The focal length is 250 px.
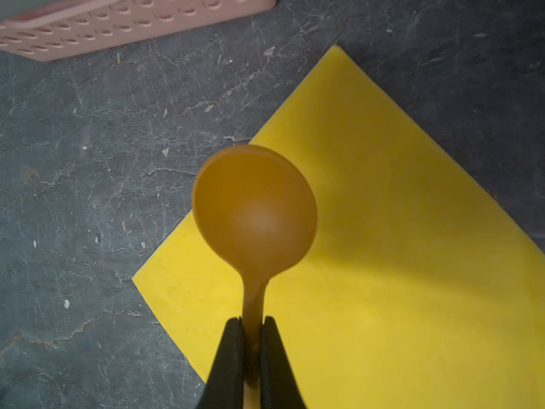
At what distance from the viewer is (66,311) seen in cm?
21.6

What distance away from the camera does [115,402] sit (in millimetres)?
213

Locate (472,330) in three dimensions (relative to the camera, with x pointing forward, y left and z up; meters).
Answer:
(0.133, -0.096, -0.057)

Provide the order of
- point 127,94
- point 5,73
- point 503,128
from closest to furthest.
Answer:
point 503,128
point 127,94
point 5,73

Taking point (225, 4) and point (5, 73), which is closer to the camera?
point (225, 4)

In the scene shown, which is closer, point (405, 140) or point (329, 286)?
point (405, 140)

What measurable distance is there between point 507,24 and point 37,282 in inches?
14.52

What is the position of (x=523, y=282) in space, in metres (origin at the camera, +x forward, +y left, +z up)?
(0.125, -0.112, -0.033)

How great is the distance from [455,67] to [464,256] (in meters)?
0.08

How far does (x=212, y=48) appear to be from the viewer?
0.15 m

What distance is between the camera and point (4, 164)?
21.4 centimetres

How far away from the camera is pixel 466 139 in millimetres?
124

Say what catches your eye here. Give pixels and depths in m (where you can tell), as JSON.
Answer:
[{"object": "paper napkin", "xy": [406, 268], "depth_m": 0.137}, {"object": "orange spoon", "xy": [255, 209]}]

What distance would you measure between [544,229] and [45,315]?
0.36m

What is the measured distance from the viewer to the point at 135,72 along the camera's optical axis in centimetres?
16.4

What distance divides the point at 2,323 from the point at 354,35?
0.40 meters

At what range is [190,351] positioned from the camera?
181 mm

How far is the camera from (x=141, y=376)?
0.660 ft
